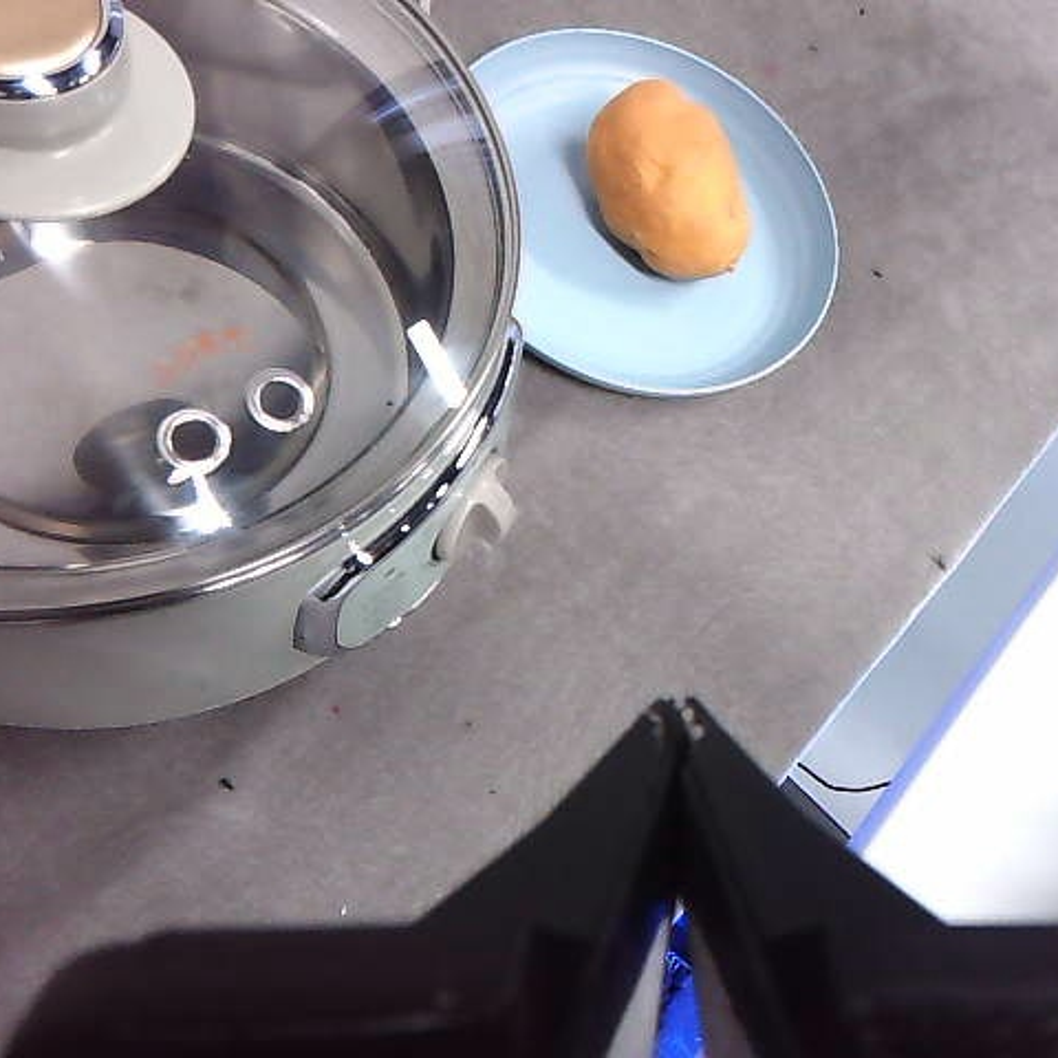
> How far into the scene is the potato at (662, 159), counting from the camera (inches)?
around 17.6 inches
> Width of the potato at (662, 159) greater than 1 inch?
yes
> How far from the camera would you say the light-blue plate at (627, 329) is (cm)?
around 46.7 centimeters
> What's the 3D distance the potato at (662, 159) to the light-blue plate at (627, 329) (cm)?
around 7.6 centimeters
